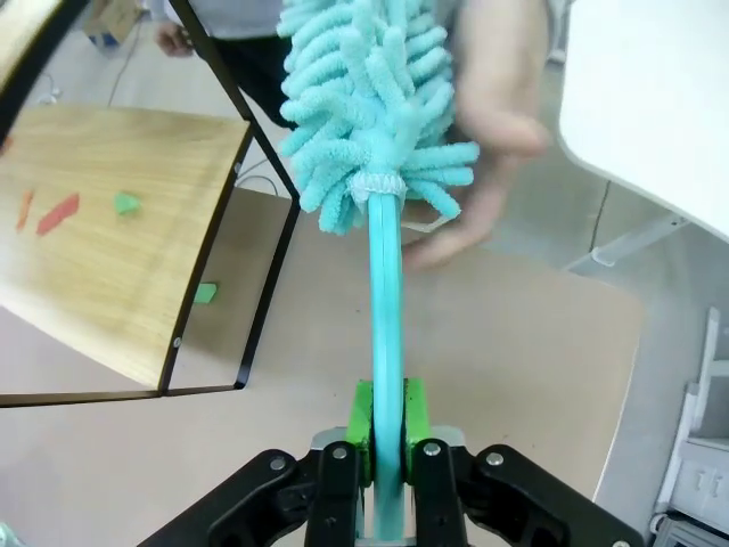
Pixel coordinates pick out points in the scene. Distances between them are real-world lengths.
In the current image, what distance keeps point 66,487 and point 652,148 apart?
35.11 inches

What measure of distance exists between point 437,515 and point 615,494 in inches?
57.30

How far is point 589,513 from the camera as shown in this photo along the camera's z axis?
0.073m

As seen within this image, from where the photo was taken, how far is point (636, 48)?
1.509 ft

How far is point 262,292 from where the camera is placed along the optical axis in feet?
1.351

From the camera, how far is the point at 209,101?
1.476 m

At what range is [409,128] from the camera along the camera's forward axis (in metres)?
0.121

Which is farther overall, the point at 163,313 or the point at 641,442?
the point at 641,442

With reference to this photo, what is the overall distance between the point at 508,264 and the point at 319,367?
0.218m

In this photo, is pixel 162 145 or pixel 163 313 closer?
pixel 163 313

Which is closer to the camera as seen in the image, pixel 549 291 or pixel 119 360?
pixel 119 360

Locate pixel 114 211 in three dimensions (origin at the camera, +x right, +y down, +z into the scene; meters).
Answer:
(-0.190, -0.054, 0.271)

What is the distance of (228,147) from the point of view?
0.272 metres

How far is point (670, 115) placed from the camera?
0.435 metres

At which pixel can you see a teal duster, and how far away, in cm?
(365, 103), 12.3 cm

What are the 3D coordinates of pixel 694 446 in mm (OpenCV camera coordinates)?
(1148, 567, 1003)

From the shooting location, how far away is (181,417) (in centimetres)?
39.9

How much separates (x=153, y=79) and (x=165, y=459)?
1.756 m
